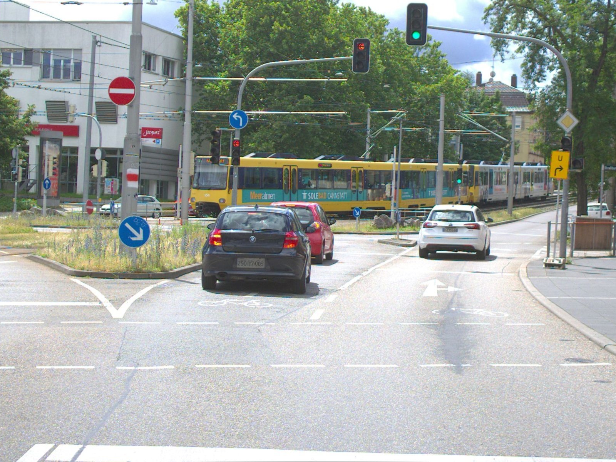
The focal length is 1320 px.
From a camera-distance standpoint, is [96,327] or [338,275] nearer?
[96,327]

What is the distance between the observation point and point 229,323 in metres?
16.2

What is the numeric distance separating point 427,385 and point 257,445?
121 inches

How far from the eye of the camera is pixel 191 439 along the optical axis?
8.46 meters

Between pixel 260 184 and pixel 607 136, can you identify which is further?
pixel 260 184

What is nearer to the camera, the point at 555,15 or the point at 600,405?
the point at 600,405

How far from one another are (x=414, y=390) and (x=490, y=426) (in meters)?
1.67

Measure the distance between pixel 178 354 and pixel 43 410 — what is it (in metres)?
3.52

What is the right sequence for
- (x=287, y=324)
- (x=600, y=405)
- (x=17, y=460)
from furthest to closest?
(x=287, y=324) → (x=600, y=405) → (x=17, y=460)

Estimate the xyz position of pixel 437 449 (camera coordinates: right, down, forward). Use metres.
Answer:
(0.82, 1.37, 8.32)

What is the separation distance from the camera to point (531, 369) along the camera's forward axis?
12.5 metres

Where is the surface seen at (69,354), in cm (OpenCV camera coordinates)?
(-230, 118, 1271)

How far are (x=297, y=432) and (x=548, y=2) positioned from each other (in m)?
52.6

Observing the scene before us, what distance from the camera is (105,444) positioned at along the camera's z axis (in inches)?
328

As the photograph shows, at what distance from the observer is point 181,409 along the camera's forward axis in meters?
9.64

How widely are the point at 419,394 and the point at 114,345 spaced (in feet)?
13.2

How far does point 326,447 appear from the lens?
8.33m

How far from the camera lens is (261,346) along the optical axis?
13.8 m

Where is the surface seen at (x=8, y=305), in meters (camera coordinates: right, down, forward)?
(-4.07, 1.01, 17.91)

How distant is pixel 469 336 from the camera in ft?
50.4

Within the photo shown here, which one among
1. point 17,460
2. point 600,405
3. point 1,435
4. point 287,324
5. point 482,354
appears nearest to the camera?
point 17,460

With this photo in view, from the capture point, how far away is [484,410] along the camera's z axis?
32.5 feet

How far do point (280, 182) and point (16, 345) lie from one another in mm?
60126
